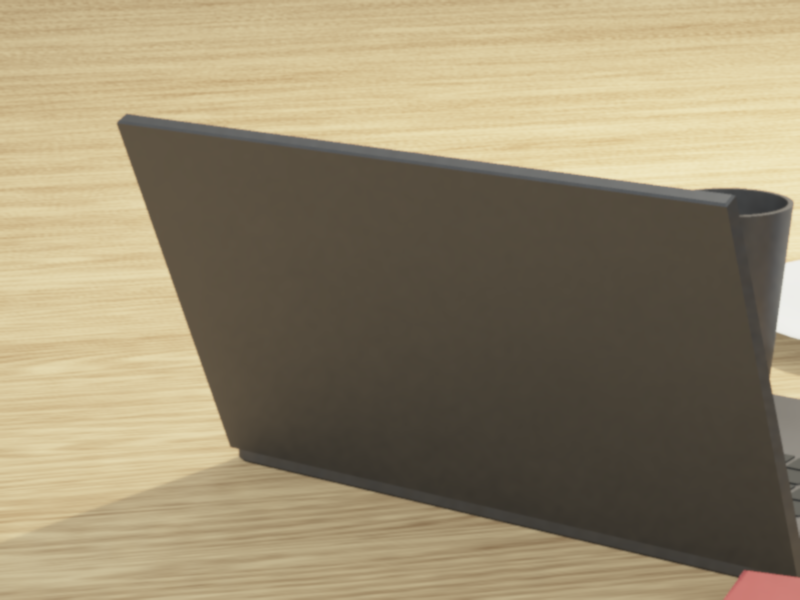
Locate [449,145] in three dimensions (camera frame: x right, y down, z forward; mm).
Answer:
(41, -127, 1947)

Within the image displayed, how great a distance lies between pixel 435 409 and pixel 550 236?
0.468 feet

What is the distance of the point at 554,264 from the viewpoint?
0.995 metres

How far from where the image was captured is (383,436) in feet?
3.709

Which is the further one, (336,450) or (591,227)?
(336,450)

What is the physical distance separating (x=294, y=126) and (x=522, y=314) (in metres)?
1.030

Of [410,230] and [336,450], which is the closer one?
[410,230]

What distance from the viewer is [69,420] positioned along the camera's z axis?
4.185 feet

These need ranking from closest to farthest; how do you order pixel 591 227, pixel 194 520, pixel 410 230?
pixel 591 227
pixel 410 230
pixel 194 520

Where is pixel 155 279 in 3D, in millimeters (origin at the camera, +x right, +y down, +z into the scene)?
(-160, -13, 1554)

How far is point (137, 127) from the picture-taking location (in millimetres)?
1094

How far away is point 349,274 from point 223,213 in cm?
7.0

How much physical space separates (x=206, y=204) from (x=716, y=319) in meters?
0.264

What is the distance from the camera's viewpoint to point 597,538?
3.565 feet

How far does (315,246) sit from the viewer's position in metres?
1.074

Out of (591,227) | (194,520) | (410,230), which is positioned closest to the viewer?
(591,227)

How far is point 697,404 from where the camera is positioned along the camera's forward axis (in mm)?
997

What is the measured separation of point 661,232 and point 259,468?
324 millimetres

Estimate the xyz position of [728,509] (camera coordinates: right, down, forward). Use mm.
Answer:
(142, 91, 1026)

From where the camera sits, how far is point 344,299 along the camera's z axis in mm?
1085

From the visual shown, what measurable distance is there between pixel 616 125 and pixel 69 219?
0.526 meters

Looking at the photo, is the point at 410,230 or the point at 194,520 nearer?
the point at 410,230

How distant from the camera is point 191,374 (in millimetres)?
1352
